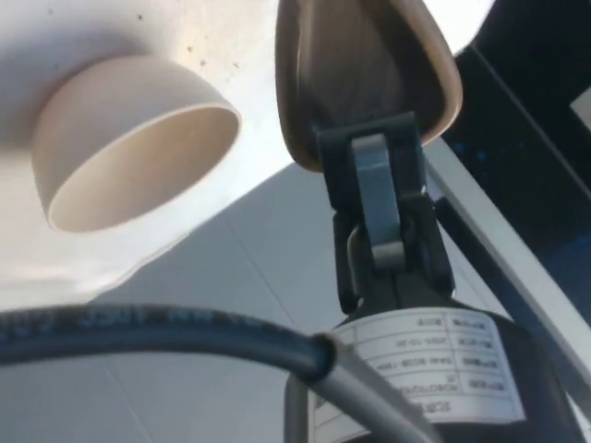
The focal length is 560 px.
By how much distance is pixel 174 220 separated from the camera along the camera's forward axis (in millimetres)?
607

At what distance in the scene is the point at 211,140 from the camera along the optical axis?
35.6 cm

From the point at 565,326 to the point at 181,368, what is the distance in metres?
1.139

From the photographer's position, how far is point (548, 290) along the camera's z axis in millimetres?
1674

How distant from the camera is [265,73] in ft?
1.427

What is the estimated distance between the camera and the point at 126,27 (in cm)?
29.2

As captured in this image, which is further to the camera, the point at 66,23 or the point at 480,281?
the point at 480,281

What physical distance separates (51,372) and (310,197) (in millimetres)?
640

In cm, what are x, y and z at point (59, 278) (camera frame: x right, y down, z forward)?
(-22.9, 4.5, 54.6)

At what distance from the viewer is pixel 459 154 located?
1758 mm

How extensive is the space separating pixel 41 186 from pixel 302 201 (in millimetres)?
926

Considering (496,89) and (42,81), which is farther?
(496,89)

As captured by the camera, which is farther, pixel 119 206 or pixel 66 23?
pixel 119 206

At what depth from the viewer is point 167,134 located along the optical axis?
0.363 metres

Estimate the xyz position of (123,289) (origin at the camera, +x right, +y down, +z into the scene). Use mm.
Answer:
(-360, 120, 1165)

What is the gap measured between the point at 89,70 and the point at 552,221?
1.696m

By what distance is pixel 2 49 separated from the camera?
253 millimetres

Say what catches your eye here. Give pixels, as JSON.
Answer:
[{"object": "bowl", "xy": [129, 138]}, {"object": "cup", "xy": [365, 74]}]
